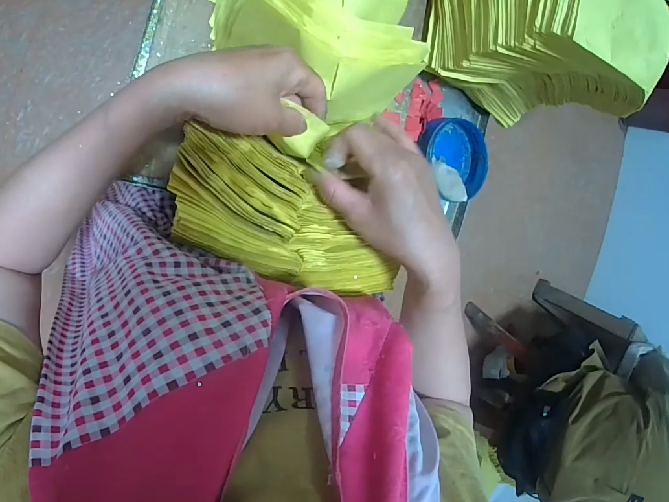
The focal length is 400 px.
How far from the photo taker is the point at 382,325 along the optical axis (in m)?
0.290

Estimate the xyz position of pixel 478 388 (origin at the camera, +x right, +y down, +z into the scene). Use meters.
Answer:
(0.568, 0.500, 1.376)

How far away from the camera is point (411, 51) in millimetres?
336

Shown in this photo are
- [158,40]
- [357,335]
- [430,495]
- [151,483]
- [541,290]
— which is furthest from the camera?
[541,290]

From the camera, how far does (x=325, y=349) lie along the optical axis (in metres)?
0.254

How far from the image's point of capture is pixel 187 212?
0.936 feet

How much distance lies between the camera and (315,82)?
0.278 meters

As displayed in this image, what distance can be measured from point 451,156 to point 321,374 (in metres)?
0.410

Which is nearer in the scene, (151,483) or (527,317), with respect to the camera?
(151,483)

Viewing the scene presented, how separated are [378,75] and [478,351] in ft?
4.124

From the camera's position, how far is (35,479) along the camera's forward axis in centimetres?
12.6

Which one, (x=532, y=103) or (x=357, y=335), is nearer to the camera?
(x=357, y=335)

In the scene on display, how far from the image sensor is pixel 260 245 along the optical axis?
31.3 centimetres

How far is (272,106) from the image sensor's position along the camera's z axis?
0.252m

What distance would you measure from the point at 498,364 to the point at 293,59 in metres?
1.353

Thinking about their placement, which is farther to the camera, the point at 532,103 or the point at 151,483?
the point at 532,103

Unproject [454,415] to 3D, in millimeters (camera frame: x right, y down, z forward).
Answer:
(117, 147, 334)

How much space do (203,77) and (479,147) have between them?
425 mm

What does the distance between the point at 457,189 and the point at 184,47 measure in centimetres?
37.6

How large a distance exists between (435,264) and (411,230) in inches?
1.40

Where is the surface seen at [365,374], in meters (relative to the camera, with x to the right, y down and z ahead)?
(0.023, 0.083, 0.262)

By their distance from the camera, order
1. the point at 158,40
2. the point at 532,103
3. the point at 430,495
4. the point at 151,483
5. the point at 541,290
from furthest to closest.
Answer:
1. the point at 541,290
2. the point at 532,103
3. the point at 158,40
4. the point at 430,495
5. the point at 151,483

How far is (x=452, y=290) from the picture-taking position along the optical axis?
315 millimetres
